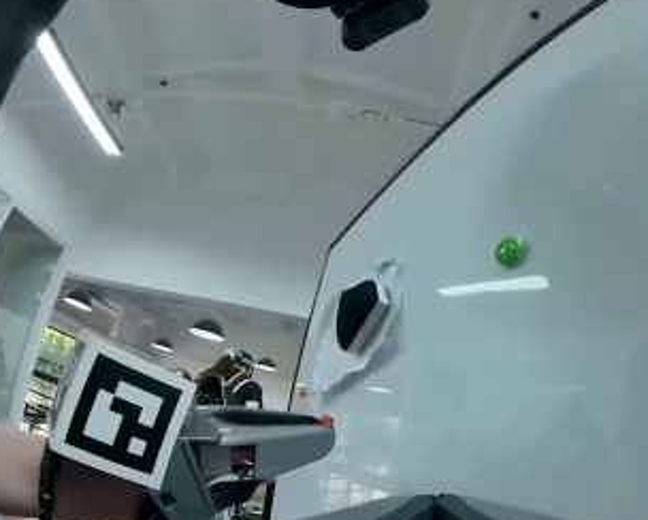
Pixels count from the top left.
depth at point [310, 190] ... 13 ft
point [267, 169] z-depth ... 13 ft
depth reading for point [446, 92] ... 8 ft
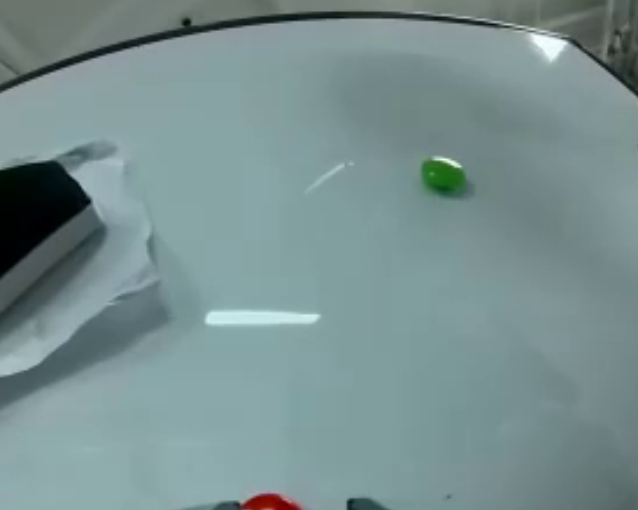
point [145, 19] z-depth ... 6 ft
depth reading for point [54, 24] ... 6 ft
